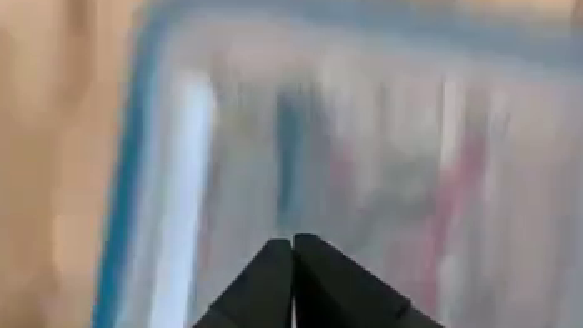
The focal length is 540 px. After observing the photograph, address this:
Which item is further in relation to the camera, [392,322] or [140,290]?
[140,290]

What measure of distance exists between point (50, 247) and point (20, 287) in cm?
2.5

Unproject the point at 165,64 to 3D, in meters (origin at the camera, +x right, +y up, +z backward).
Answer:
(-0.058, 0.046, -0.245)

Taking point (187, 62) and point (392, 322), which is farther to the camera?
point (187, 62)

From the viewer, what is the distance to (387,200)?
251mm

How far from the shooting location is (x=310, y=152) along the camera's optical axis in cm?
24.9

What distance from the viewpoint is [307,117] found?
9.77 inches

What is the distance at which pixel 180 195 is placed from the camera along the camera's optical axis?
0.815 ft

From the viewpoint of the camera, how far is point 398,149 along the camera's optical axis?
0.251 metres

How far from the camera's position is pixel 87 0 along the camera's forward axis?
0.797ft

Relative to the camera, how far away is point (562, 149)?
0.253 m

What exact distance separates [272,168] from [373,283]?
0.553 ft

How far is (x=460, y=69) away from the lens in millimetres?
250

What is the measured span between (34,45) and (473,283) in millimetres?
232

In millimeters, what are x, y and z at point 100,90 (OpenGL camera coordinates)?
(-89, 34, -245)

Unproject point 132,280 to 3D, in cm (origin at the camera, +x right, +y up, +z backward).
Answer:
(-7.5, -5.5, -24.9)

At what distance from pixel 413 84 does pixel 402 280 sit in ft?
0.293

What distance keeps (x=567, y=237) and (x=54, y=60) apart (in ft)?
0.818

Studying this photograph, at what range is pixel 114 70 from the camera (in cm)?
24.5

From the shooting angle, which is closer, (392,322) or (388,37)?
(392,322)

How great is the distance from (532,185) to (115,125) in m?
0.192
